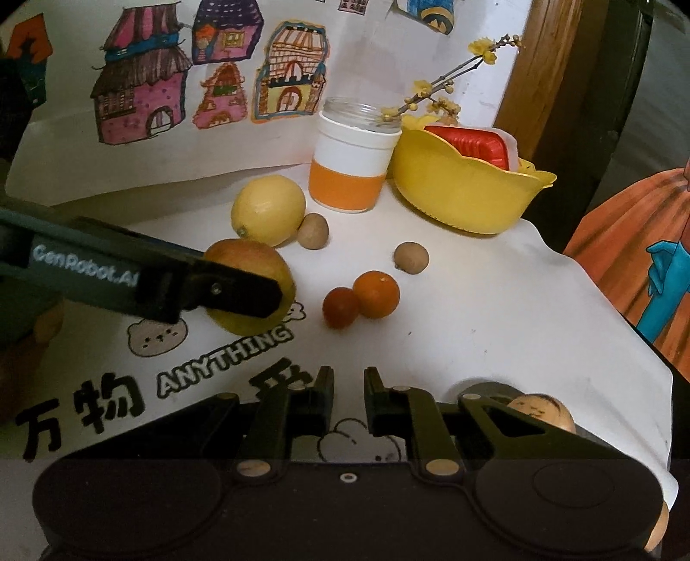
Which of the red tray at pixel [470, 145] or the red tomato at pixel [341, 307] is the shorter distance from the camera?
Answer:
the red tomato
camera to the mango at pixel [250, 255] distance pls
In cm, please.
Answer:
around 15.7 centimetres
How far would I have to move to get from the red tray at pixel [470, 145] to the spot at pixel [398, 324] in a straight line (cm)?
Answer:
around 22.2 centimetres
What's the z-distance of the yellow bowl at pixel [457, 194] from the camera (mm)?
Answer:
around 302 millimetres
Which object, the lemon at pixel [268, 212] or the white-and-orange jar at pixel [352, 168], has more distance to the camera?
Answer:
the white-and-orange jar
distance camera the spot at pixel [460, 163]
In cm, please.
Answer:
around 27.2 centimetres
